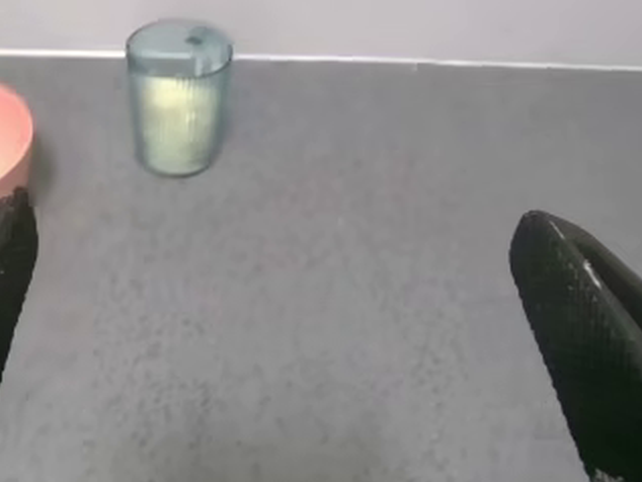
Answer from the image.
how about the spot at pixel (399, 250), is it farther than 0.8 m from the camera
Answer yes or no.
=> no
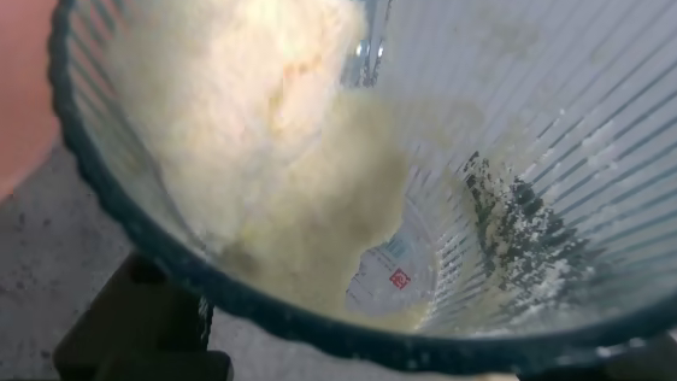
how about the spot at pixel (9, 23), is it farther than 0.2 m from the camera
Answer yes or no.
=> no
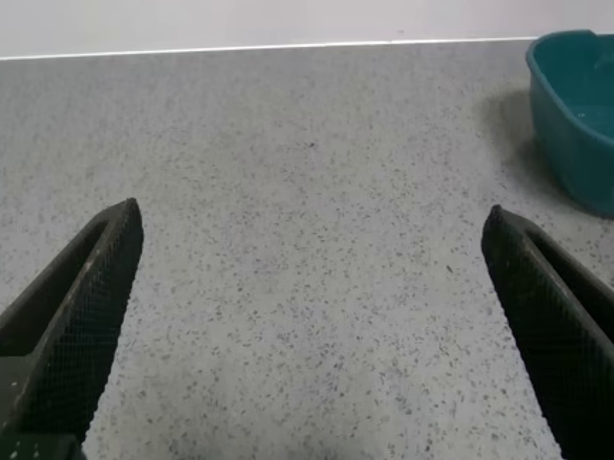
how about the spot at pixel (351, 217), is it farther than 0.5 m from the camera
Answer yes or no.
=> no
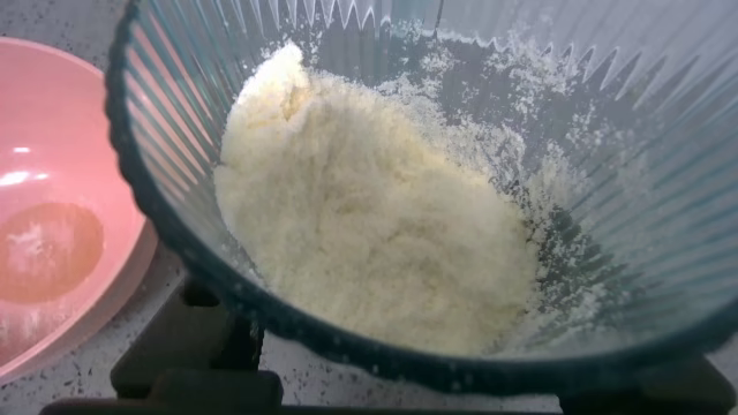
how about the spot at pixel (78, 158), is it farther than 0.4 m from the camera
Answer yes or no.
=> no
